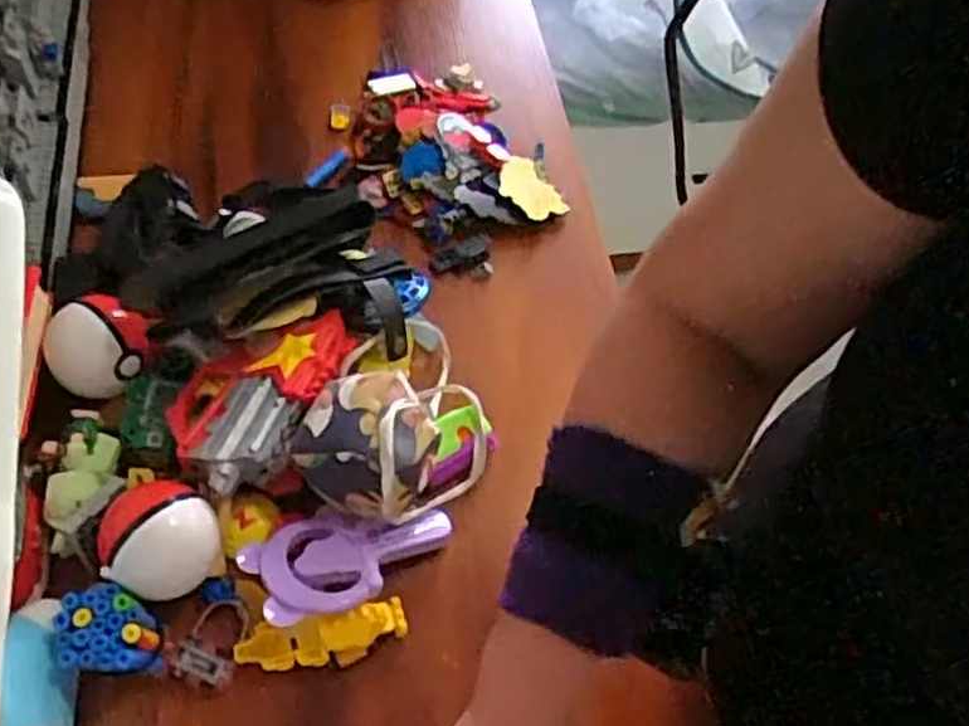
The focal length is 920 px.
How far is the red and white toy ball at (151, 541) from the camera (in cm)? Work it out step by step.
Edges: (95, 541), (221, 541)
Real size ≈ 8.2 cm
Size in pixels = 221 - 95 = 126 px
Distance from the camera = focal length × real size / size in pixels = 920 × 8.2 / 126 = 59.9 cm
